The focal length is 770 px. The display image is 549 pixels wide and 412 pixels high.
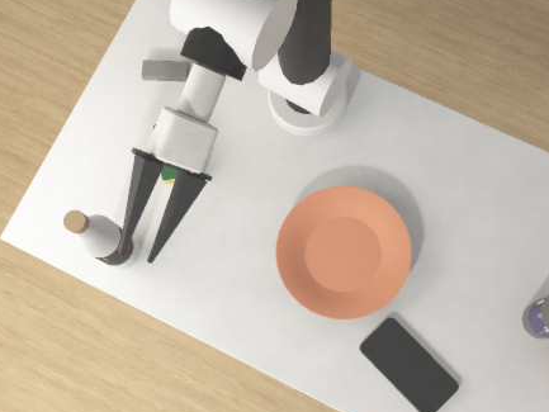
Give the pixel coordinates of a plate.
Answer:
(344,252)

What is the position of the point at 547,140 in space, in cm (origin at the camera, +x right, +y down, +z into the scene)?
(69.3, -16.7, 195.2)

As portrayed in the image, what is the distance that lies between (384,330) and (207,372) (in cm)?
80.2

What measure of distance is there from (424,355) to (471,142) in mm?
355

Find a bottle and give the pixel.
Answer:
[100,238]

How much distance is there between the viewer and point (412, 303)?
1201mm

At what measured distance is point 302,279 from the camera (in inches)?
47.76

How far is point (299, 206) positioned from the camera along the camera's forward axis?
1.228 meters

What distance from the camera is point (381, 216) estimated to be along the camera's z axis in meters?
1.223

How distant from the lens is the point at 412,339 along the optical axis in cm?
118.0

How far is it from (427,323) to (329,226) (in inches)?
8.63

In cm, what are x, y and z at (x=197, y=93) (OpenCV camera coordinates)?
(-8.6, -12.6, 87.3)

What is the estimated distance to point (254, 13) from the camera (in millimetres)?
827

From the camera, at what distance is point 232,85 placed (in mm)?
1310

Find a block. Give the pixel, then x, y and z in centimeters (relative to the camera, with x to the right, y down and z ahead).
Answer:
(165,70), at (-18.2, -22.6, 130.8)

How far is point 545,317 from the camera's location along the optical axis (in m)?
1.051
